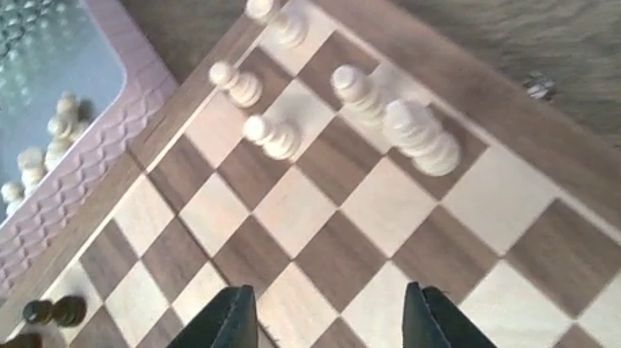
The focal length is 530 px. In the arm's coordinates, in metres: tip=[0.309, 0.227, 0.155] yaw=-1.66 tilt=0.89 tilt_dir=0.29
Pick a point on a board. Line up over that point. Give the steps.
Board: pixel (581, 263)
Where the gripper would land: (458, 324)
Error right in the picture ≈ 0.043 m
Error up in the picture ≈ 0.020 m
Picture right, in the arm's axes = (cos(yaw), sin(yaw)) = (cos(-1.66), sin(-1.66)) = (-0.089, -0.996)
Picture up, in the arm's axes = (-sin(yaw), cos(yaw)) = (0.996, -0.089)
Move = error right × picture right + error up × picture up = 0.043 × (-0.089, -0.996) + 0.020 × (0.996, -0.089) = (0.016, -0.045) m
Target = tip + move = (0.309, 0.227) + (0.016, -0.045) = (0.325, 0.182) m
Distance to move = √(0.016² + (-0.045)²) = 0.048 m
Lined up before the move (within 0.02 m)? 0.048 ≥ 0.02, so no
